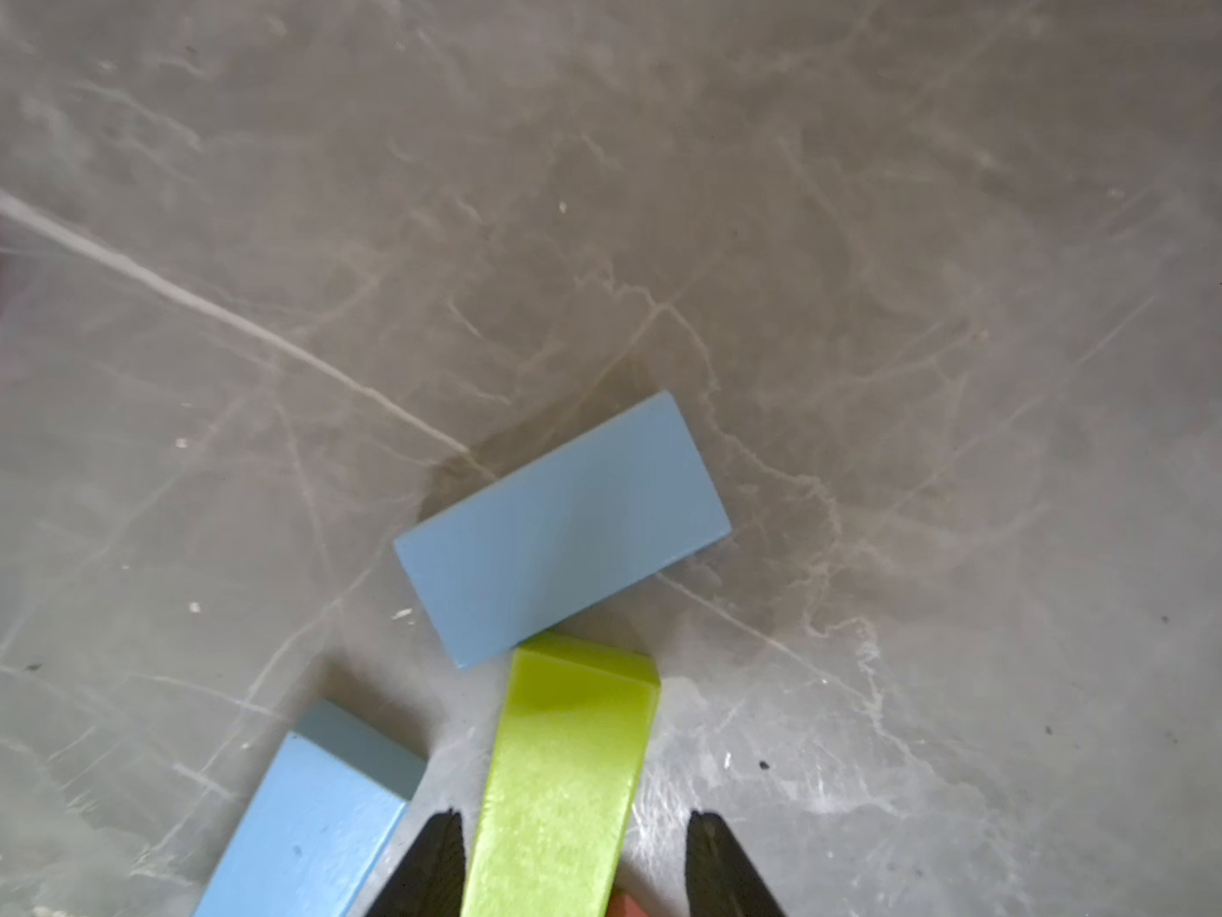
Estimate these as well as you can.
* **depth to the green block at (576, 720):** 11.2 cm
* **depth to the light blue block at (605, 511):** 11.4 cm
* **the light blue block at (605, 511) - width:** 2.8 cm
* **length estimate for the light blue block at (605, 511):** 6.0 cm
